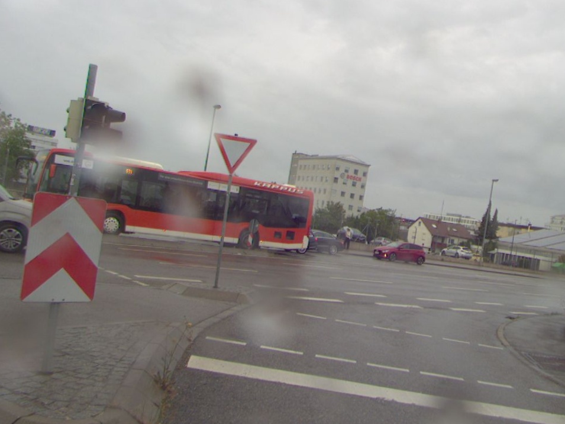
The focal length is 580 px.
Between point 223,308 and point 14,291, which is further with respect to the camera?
point 223,308

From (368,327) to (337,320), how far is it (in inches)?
26.0

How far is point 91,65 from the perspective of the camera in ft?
29.0

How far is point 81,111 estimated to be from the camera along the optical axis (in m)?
9.03

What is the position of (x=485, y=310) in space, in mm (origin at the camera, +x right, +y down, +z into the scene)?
(6466, 3024, 17822)

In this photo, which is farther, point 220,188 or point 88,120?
point 220,188

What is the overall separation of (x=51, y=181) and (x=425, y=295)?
14.1 m

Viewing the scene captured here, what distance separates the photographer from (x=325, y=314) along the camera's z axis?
11.7 metres

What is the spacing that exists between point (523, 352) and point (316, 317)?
13.1ft

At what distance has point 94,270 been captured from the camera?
460 centimetres

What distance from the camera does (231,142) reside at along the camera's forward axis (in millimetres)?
11590

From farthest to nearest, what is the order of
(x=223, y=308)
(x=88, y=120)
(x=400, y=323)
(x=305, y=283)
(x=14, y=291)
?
(x=305, y=283), (x=400, y=323), (x=223, y=308), (x=14, y=291), (x=88, y=120)

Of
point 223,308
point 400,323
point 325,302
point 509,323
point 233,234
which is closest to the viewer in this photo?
point 223,308

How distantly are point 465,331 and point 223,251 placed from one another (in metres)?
13.4

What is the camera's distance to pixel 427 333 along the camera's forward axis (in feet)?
36.5

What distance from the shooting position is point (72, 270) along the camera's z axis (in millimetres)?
4515

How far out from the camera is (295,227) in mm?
28309

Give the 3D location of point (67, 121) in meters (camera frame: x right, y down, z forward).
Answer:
(-3.01, -1.23, 8.96)

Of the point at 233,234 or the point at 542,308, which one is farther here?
the point at 233,234

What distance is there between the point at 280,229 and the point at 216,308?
17.8 m

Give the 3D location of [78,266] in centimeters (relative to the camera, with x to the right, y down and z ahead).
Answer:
(-145, 38, 454)

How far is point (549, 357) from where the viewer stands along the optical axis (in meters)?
10.1

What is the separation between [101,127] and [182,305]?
3360 millimetres
